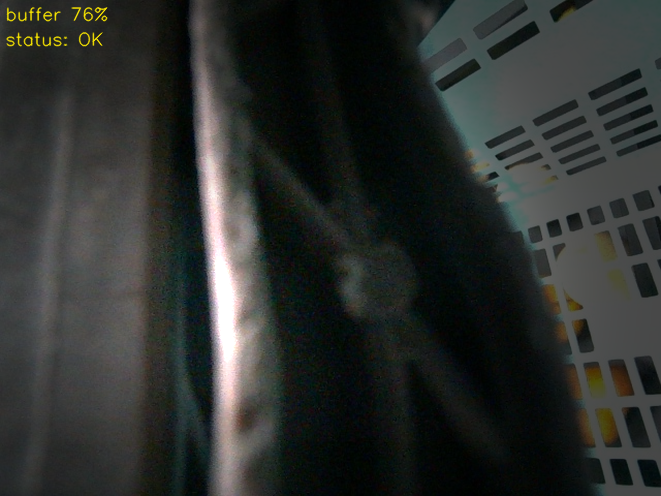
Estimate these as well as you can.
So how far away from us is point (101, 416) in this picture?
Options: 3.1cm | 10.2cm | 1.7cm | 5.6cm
5.6cm
